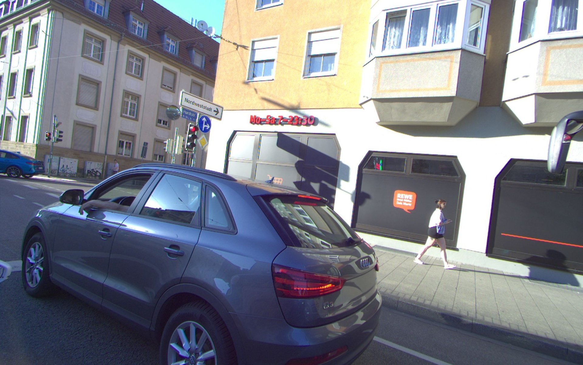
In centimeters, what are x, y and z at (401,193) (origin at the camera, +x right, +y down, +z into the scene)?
(322, 8, 890)

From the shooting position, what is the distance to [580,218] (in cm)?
693

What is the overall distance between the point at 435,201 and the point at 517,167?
2.06m

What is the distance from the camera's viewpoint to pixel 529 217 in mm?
7392

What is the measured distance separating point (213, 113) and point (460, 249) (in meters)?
8.94

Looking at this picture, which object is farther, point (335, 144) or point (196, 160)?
point (196, 160)

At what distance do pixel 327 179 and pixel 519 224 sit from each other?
533 centimetres

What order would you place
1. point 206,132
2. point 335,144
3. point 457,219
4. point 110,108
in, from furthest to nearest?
1. point 110,108
2. point 206,132
3. point 335,144
4. point 457,219

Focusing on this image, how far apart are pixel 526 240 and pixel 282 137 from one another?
25.5ft

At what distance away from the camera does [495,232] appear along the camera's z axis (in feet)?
25.4

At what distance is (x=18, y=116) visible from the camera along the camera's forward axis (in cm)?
2292

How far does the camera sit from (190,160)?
32.5 meters

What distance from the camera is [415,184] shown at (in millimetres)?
8721

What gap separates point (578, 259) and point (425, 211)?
11.1 ft

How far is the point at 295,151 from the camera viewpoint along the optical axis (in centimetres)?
1071

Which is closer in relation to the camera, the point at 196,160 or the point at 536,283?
the point at 536,283

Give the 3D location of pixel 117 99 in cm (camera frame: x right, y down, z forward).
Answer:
(-1468, -730, 2503)

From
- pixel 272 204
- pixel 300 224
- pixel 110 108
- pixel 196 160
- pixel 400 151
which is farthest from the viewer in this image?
pixel 196 160

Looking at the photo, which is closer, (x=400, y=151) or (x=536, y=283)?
(x=536, y=283)

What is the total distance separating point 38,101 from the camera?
21246 millimetres

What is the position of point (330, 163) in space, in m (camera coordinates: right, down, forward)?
(1.28, -0.87, 10.04)

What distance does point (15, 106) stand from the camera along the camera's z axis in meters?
23.3

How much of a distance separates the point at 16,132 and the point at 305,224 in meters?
29.7
